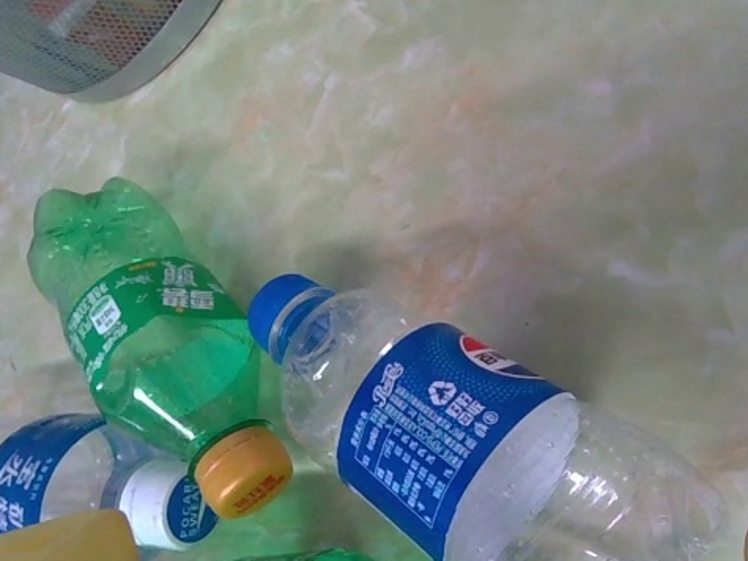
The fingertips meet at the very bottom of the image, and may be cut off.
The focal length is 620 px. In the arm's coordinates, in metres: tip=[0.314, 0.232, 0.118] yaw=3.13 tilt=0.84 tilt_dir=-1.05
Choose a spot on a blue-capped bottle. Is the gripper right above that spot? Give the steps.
Blue-capped bottle: at (455, 453)
Spot straight below the gripper: (551, 508)
Error right in the image ≈ -0.022 m
Error up in the image ≈ 0.012 m
Image right, in the arm's axes = (cos(yaw), sin(yaw)) = (cos(3.13), sin(3.13)) = (-1.000, 0.012)
Image up, in the arm's axes = (-sin(yaw), cos(yaw)) = (-0.012, -1.000)
Move = error right · image right + error up · image up = -0.022 · (-1.000, 0.012) + 0.012 · (-0.012, -1.000) = (0.022, -0.012) m
Goal = tip + move = (0.314, 0.232) + (0.022, -0.012) = (0.336, 0.220) m
Distance to move = √(0.022² + (-0.012)²) = 0.025 m
Lined up (within 0.02 m)? 0.025 ≥ 0.02, so no
